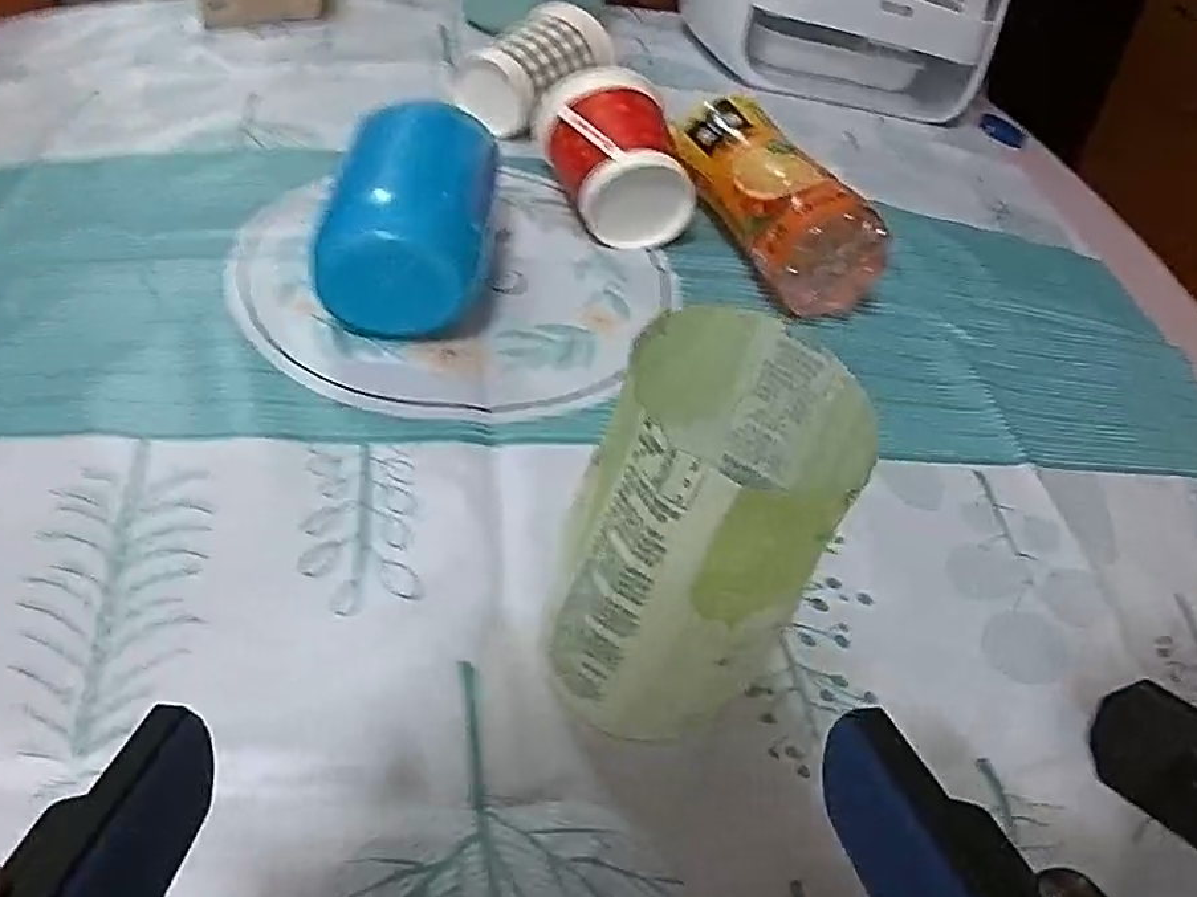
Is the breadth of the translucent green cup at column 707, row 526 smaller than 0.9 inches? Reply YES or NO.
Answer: NO.
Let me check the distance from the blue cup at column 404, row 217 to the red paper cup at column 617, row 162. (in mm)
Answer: 115 millimetres.
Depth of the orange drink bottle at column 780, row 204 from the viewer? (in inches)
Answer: 13.2 inches.
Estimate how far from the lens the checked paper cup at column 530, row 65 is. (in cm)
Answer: 41.8 centimetres.
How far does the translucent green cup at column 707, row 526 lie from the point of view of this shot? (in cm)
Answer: 15.6 centimetres.
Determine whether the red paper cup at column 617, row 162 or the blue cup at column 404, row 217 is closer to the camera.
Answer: The blue cup.
